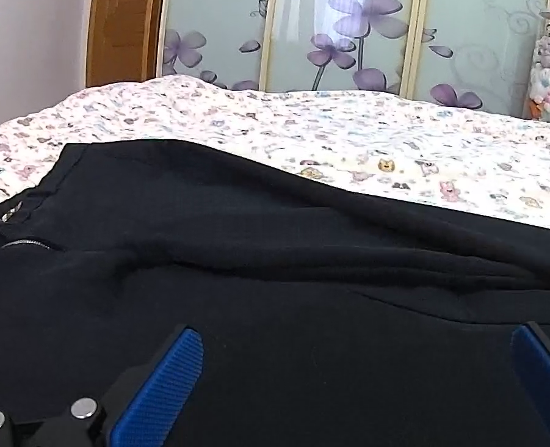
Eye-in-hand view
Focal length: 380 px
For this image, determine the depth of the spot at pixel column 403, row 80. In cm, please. Close to 197.7 centimetres.
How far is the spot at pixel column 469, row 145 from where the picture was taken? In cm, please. That's 73.9 centimetres.
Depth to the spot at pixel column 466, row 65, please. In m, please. Close to 1.861 metres.
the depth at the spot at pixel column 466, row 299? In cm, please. 23.7 centimetres.
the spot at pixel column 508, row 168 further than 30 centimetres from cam Yes.
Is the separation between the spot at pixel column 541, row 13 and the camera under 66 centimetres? No.
